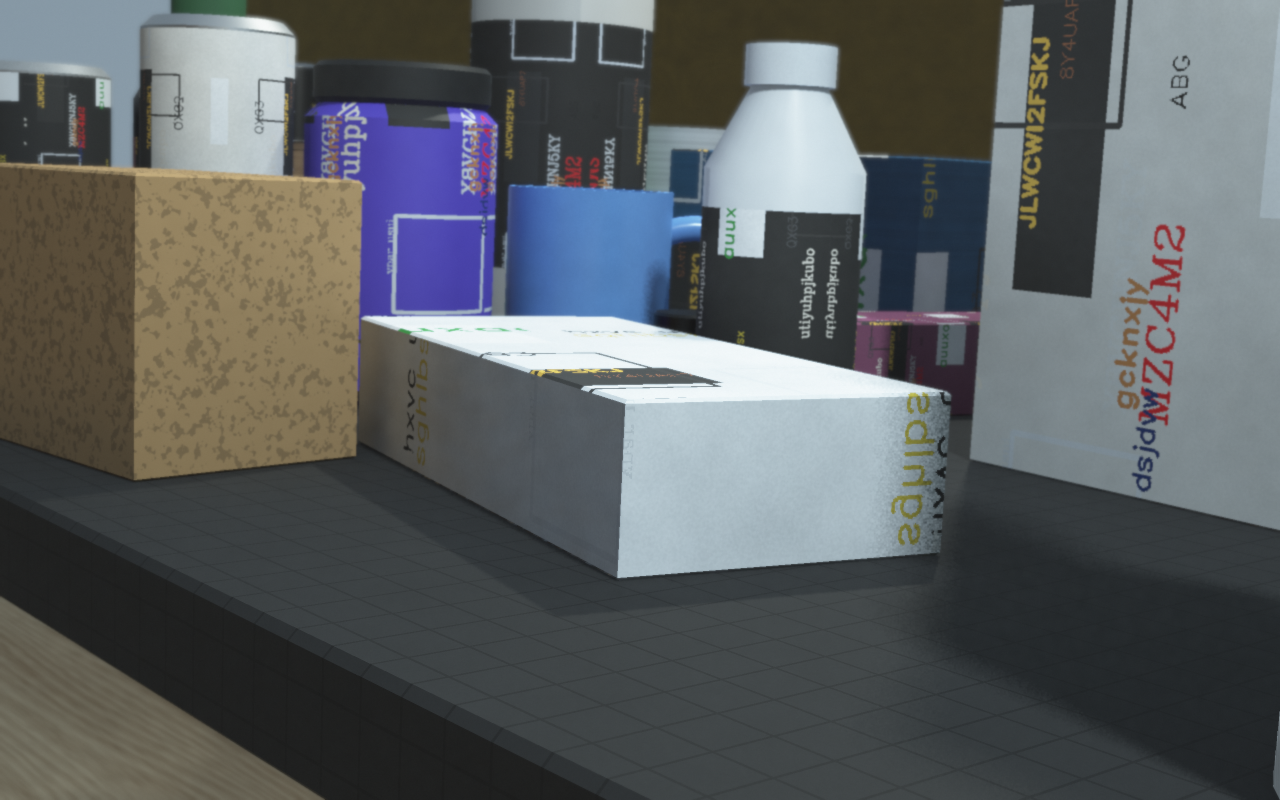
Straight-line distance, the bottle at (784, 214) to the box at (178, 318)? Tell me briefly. Just about 7.5 inches.
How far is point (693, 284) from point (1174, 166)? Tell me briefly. Around 16.1 inches.
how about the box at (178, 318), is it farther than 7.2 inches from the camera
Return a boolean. true
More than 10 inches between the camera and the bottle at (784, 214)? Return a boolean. true
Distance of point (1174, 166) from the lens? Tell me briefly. Maybe 18.5 inches.
